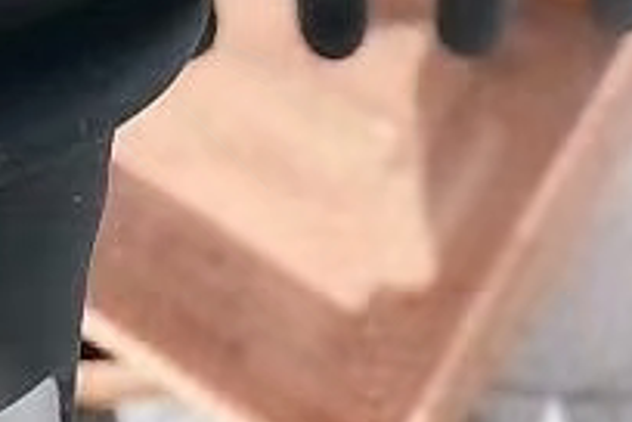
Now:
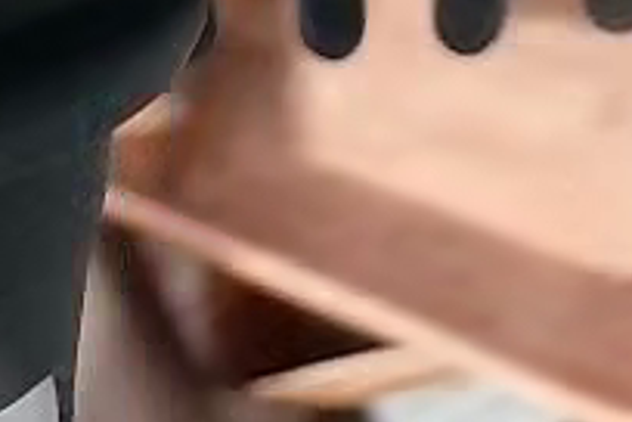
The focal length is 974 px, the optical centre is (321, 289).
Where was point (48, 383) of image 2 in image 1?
on the gripper
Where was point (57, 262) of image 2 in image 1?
on the gripper
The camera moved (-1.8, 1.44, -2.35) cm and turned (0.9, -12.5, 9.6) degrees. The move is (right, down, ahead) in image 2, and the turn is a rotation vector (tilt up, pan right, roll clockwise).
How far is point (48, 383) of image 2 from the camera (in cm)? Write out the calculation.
Same point in image 1: it moves with the camera, so can't triangulate
Depth ≈ 7.3 cm
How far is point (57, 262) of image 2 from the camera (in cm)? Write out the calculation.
Same point in image 1: it moves with the camera, so can't triangulate
Depth ≈ 6.8 cm
